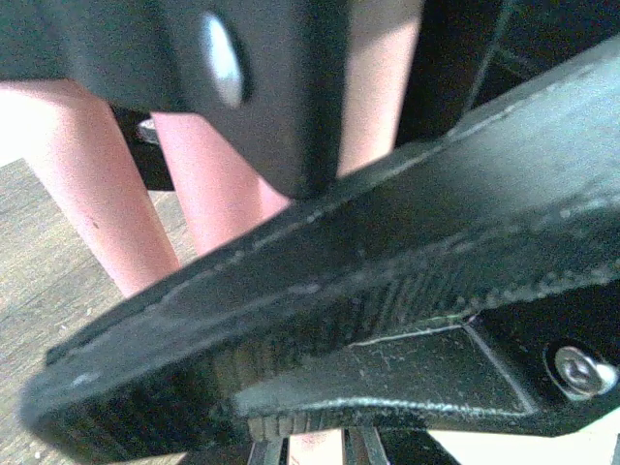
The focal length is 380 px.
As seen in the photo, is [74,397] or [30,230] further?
[30,230]

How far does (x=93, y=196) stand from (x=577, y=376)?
85 millimetres

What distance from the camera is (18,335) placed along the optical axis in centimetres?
33.4

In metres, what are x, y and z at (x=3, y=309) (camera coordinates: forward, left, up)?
(0.351, 0.290, -0.069)

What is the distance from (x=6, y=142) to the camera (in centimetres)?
47.5

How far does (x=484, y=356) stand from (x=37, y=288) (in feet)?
1.397

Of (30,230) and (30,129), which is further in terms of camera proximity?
(30,230)

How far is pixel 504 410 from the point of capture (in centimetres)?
6.6

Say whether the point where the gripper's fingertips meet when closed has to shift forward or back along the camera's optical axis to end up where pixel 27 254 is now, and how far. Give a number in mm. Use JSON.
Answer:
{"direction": "forward", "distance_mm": 298}

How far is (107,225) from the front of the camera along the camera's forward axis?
0.221 ft

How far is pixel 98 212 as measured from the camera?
0.215 feet

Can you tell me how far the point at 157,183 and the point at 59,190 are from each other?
18mm

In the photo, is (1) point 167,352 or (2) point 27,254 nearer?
(1) point 167,352

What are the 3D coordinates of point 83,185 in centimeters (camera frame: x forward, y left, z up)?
(6.1, 3.8, 0.8)

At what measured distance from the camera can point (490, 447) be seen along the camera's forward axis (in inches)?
11.34

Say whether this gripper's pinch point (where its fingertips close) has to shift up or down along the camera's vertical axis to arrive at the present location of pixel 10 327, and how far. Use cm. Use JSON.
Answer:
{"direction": "down", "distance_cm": 4.8}

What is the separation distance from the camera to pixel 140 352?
0.040m

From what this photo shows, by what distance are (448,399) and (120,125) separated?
0.230 feet

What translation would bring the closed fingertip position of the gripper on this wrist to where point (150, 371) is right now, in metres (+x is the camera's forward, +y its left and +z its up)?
(-0.055, 0.018, 0.020)

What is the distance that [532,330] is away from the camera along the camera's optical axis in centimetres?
6.2

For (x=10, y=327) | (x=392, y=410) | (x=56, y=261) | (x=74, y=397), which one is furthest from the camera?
(x=56, y=261)

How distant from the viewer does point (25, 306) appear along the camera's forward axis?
13.91 inches

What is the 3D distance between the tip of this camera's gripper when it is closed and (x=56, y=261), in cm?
39.7

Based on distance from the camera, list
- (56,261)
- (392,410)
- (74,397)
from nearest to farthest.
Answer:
1. (74,397)
2. (392,410)
3. (56,261)

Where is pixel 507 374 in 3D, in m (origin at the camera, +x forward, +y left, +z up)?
(0.067, -0.034, -0.025)

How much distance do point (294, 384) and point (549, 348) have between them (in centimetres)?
4.2

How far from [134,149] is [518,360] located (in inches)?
3.06
